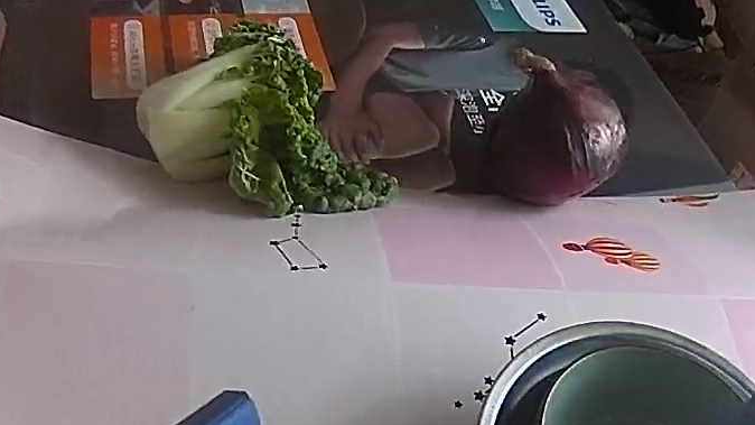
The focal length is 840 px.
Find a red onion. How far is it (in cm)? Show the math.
Position in the image: (557, 138)
Endpoints: (535, 203), (581, 74)
Apparent size = √((581 - 535)² + (203 - 74)²) = 137 px
Actual size ≈ 9.5 cm
Depth = focal length × actual size / apparent size = 840 × 9.5 / 137 = 58.2 cm
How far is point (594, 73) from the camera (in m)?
0.748
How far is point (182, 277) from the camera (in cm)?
40.5
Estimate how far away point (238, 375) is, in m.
0.378
